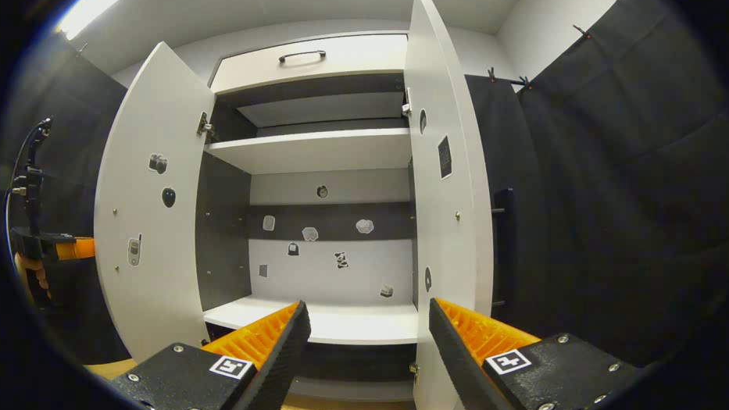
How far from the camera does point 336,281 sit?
26.39 inches

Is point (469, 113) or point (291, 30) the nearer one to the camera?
point (469, 113)

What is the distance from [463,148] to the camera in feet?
0.567

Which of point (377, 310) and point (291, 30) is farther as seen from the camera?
point (291, 30)

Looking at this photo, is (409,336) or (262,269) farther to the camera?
(262,269)

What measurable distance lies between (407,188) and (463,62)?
4.535 ft

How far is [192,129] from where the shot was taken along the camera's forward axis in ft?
1.304

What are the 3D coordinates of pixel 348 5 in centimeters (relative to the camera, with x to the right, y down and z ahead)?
(-12.2, -172.2, 131.8)

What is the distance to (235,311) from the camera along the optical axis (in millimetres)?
475

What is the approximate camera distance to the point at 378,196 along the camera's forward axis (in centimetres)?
69.8

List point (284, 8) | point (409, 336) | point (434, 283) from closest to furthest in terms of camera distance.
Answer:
point (434, 283) → point (409, 336) → point (284, 8)

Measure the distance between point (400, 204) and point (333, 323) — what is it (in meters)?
0.399

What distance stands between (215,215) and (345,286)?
405 millimetres

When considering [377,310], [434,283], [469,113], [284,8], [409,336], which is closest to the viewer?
[469,113]

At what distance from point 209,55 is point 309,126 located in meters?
1.794

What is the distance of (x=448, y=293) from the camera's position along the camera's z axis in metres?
0.219

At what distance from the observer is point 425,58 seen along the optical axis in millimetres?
247

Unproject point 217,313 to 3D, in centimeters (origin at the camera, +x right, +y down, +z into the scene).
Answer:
(-31.8, 27.5, 43.0)

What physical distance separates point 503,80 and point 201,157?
4.048 ft

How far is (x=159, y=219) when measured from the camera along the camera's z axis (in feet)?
1.048

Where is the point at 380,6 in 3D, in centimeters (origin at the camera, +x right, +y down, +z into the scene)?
(12.7, -171.3, 133.1)

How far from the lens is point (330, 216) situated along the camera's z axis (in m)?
0.694

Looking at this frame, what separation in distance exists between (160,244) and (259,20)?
2.196 m
